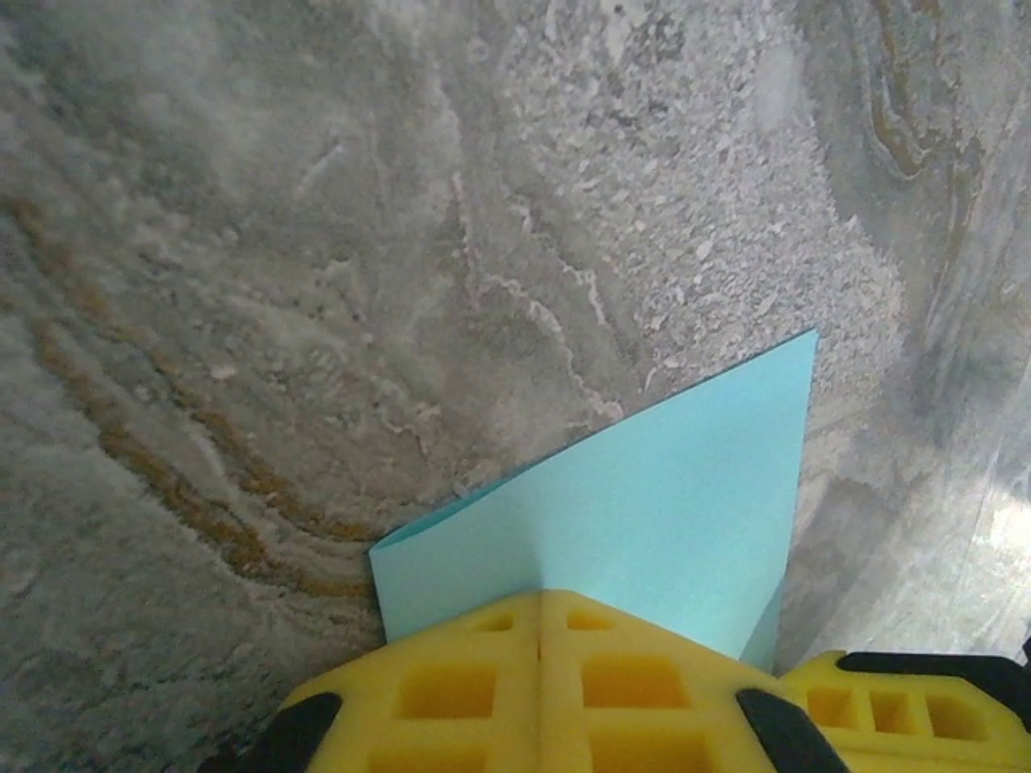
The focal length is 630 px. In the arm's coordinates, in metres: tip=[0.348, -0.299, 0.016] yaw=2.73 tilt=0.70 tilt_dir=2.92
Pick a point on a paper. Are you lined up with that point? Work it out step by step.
Paper: at (661, 519)
Going straight down, the gripper lands at: (529, 622)
Offset right in the picture ≈ 0.029 m
Offset up in the picture ≈ 0.007 m
Picture right, in the arm's axes = (cos(yaw), sin(yaw)) = (cos(2.73), sin(2.73)) = (-0.916, 0.400)
Picture up, in the arm's axes = (-sin(yaw), cos(yaw)) = (-0.400, -0.916)
Move = offset right × picture right + offset up × picture up = 0.029 × (-0.916, 0.400) + 0.007 × (-0.400, -0.916) = (-0.029, 0.005) m
Goal = tip + move = (0.348, -0.299) + (-0.029, 0.005) = (0.319, -0.294) m
Length of the move = √((-0.029)² + 0.005²) = 0.029 m
Lined up (within 0.02 m)? 0.029 ≥ 0.02, so no
